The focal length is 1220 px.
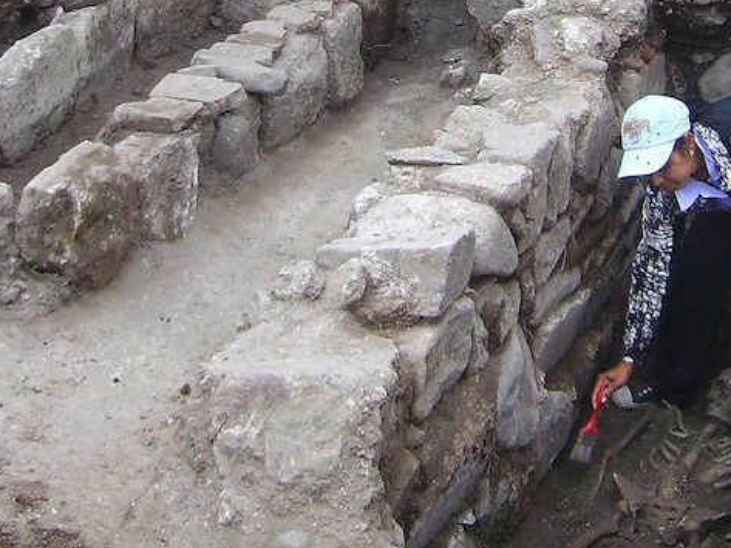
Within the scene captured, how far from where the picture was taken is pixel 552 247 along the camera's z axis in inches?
187

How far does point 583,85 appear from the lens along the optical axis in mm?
5047

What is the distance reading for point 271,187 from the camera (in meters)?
5.00

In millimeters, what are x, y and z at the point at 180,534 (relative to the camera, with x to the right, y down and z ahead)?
(-489, 690, 3246)

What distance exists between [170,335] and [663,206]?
77.2 inches

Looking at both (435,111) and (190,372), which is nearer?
(190,372)

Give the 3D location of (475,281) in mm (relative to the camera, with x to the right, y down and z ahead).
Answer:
(373, 26, 4138)

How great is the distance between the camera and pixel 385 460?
3465 mm

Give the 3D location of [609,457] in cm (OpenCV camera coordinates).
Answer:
(103, 77, 509)

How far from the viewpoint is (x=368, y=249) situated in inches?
150

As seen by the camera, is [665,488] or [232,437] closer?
[232,437]

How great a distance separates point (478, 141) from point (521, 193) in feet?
1.31

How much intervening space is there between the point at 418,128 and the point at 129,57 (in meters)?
1.38

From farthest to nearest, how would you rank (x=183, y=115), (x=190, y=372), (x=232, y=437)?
(x=183, y=115)
(x=190, y=372)
(x=232, y=437)

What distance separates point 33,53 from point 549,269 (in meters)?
2.22

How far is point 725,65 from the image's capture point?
5703 mm

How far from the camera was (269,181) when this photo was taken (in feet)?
16.5

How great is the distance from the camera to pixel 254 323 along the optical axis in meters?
3.75

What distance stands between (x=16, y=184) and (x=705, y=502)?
3.01m

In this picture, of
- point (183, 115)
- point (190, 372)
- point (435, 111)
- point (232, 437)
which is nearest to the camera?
point (232, 437)

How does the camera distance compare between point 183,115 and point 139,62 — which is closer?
point 183,115

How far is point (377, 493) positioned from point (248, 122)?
2.17m

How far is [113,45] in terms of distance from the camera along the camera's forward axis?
5561 millimetres
